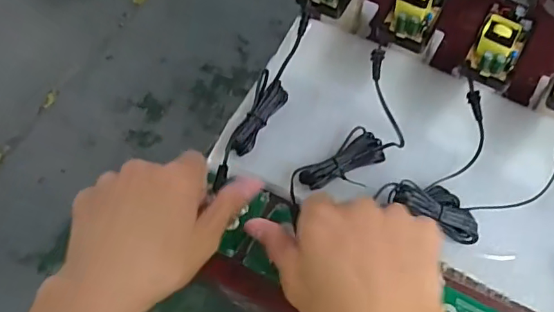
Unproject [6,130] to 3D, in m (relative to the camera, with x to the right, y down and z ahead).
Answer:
(-0.687, -0.060, 1.413)

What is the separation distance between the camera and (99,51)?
64.21 inches

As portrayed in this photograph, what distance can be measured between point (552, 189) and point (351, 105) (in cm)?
19.0

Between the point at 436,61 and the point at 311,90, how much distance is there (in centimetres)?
13.3

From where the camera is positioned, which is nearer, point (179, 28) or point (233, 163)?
point (233, 163)

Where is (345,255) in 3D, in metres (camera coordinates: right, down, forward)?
(0.041, 0.059, 0.287)

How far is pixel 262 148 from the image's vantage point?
45.3cm

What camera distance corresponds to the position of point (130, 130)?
1.442m

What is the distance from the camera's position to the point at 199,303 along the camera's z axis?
1.136m

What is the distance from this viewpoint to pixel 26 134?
141.5 centimetres

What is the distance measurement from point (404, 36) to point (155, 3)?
1.437 meters

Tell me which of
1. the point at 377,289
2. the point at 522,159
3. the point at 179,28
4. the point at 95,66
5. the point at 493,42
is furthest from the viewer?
the point at 179,28

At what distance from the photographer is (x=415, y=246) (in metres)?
0.296

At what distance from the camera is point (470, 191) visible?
418mm

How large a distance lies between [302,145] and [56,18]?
57.68 inches

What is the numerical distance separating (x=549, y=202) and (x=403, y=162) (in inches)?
5.04

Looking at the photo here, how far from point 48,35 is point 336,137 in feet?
4.785

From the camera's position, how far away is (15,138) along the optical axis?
140.8 centimetres

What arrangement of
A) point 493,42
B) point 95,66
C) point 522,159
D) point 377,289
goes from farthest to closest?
point 95,66 > point 522,159 > point 493,42 > point 377,289

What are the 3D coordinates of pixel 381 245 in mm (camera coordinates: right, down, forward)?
(62, 53, 288)

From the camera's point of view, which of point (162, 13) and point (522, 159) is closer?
point (522, 159)

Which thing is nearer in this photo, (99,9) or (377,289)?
(377,289)

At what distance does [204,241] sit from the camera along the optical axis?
35.2cm
